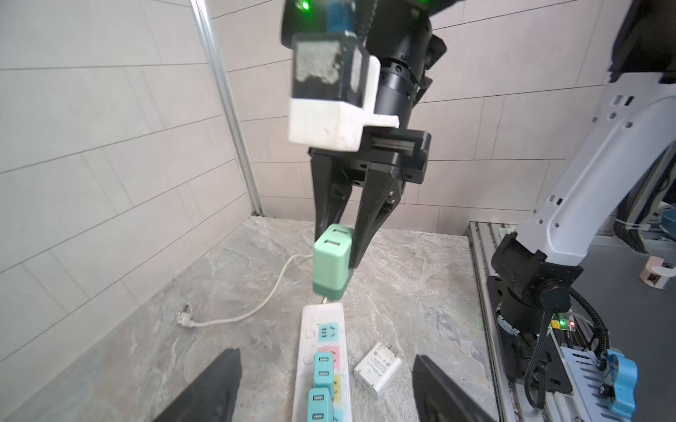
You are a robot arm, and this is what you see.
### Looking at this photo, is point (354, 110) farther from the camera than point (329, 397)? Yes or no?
no

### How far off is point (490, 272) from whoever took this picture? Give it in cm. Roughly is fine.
49

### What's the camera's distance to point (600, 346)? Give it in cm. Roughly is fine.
34

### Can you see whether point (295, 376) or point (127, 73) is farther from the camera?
point (127, 73)

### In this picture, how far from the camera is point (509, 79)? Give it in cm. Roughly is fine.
50

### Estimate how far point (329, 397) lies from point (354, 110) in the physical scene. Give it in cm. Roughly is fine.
30

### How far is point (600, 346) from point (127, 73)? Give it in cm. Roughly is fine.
96

